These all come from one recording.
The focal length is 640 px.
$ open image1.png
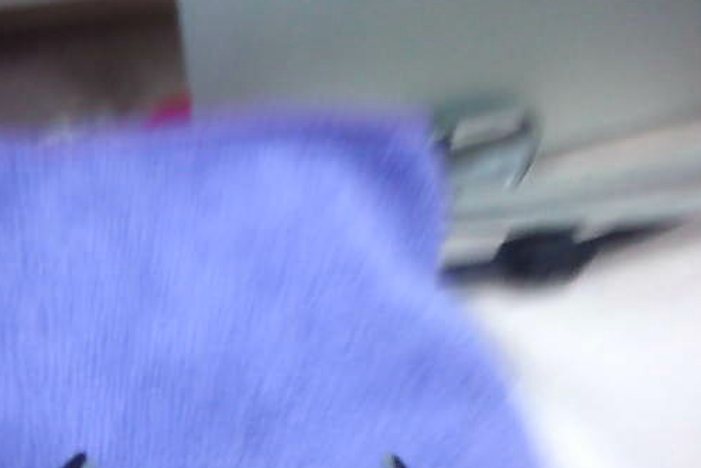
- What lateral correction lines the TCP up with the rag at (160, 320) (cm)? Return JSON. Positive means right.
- {"right_cm": -1.9}
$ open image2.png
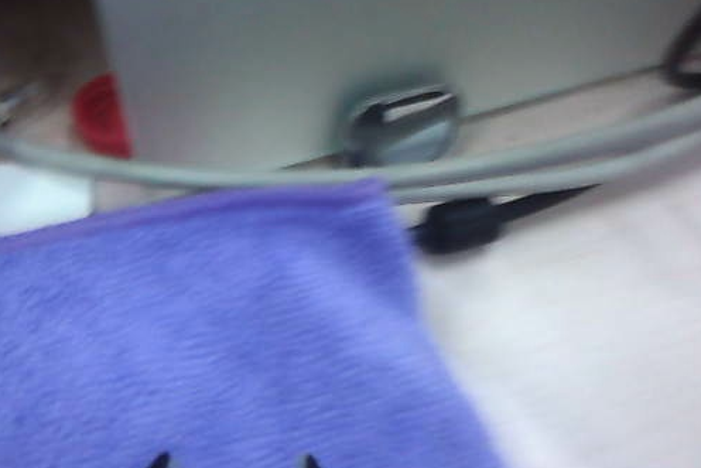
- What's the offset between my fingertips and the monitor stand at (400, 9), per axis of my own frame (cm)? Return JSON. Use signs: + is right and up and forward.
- {"right_cm": 3.6, "up_cm": 4.1, "forward_cm": 11.8}
